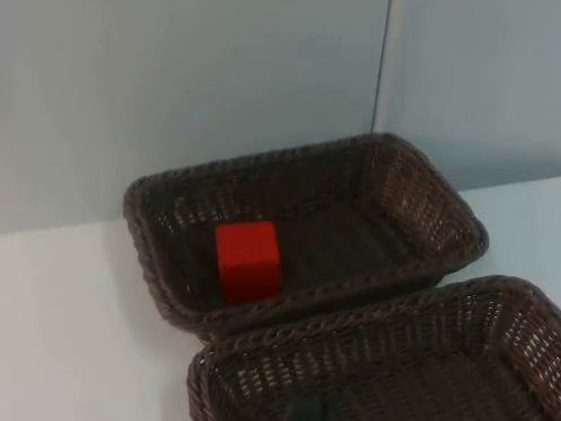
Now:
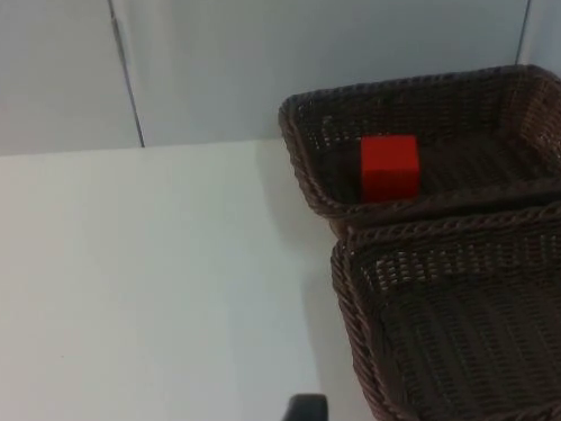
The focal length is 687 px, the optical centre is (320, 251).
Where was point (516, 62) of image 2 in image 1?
[373, 126]
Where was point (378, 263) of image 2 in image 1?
[240, 374]
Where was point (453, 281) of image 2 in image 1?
[322, 381]
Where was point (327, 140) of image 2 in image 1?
[182, 222]
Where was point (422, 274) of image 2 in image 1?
[288, 377]
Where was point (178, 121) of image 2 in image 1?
[9, 209]
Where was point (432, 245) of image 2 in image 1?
[297, 349]
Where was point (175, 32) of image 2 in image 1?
out of view
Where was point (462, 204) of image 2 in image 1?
[326, 300]
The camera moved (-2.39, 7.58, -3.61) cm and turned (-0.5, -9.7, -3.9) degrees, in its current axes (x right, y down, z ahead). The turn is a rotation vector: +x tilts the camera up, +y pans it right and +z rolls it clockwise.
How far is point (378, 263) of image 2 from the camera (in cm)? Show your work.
Match in image 1: (240, 374)
Lens distortion: small
Without the rotation = (240, 374) rotated by (0.5, 9.7, 3.9) degrees = (349, 365)
Disparity in y = 365 - 263 = 102 px
Pixels from centre = 365 - 251 = 114 px
Depth = (focal length * move down - pixels from centre * move ahead) / disparity = (687 * 7.58 - 114 * (-3.61)) / 102 = (5207.46 - (-411.54)) / 102 = 5619 / 102 = 55.1 cm
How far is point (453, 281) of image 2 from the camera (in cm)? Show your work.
Match in image 1: (322, 381)
Lens distortion: small
Without the rotation = (322, 381) rotated by (0.5, 9.7, 3.9) degrees = (430, 380)
Disparity in y = 380 - 281 = 99 px
Pixels from centre = 380 - 251 = 129 px
Depth = (focal length * move down - pixels from centre * move ahead) / disparity = (687 * 7.58 - 129 * (-3.61)) / 99 = (5207.46 - (-465.69)) / 99 = 5673.15 / 99 = 57.3 cm
